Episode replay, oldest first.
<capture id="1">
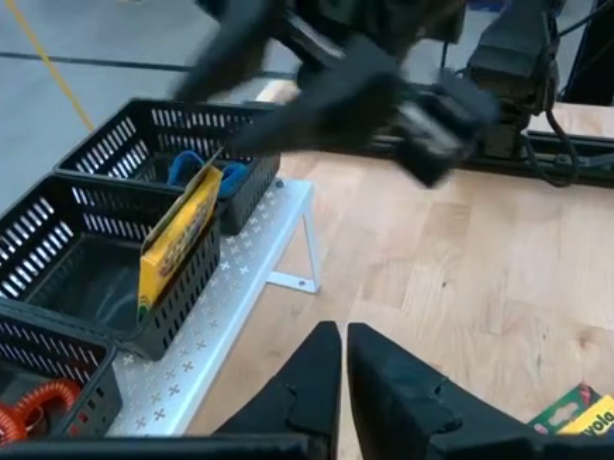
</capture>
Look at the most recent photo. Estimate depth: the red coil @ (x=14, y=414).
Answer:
Close to 25.3 cm.
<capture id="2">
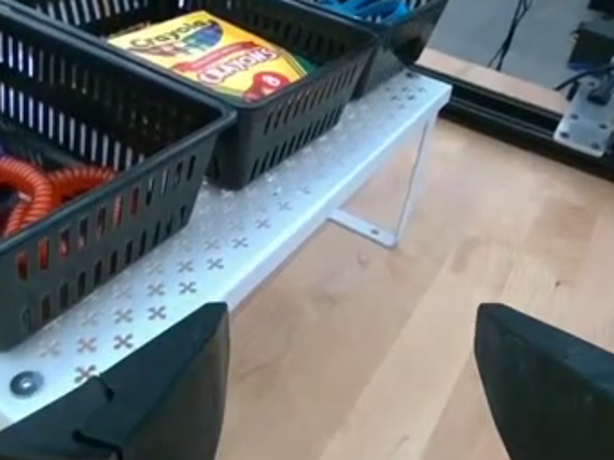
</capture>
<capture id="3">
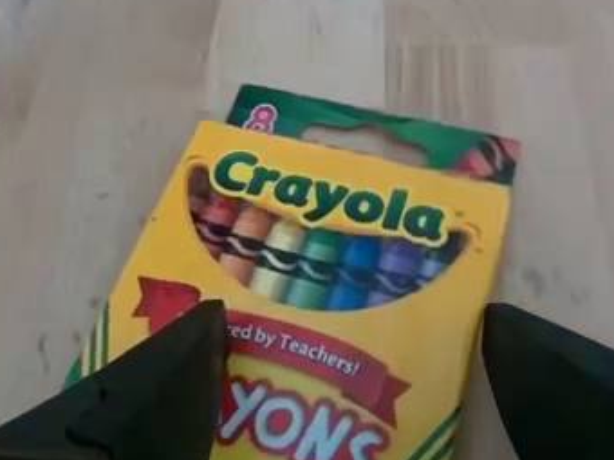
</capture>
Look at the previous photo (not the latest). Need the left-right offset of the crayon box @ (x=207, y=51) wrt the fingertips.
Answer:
5.8 cm to the left or so.
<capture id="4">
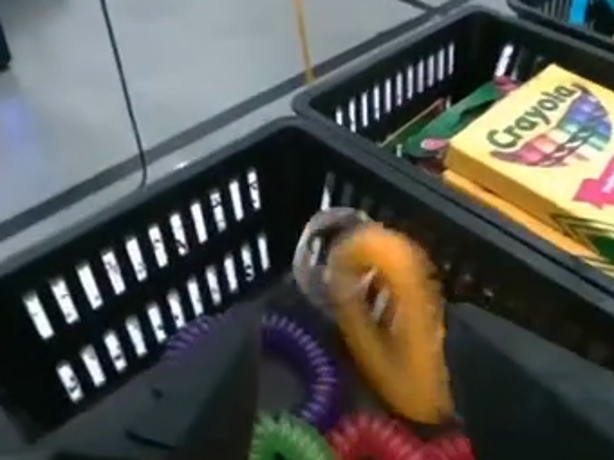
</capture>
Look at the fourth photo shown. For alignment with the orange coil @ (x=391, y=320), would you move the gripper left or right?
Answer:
Right, that's it.
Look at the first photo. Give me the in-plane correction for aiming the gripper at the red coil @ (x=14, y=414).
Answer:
17.1 cm to the left and 11.4 cm down.
